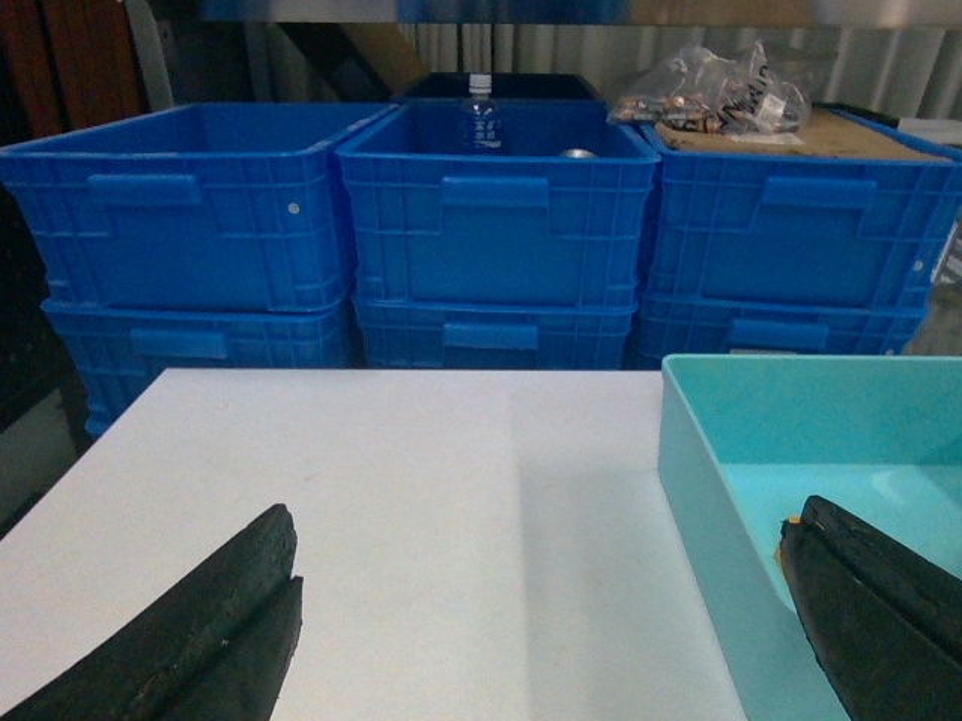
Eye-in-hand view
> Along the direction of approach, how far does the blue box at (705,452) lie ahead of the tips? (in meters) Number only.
0.209
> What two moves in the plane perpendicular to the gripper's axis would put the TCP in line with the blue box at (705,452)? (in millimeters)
116 to the right, 150 down
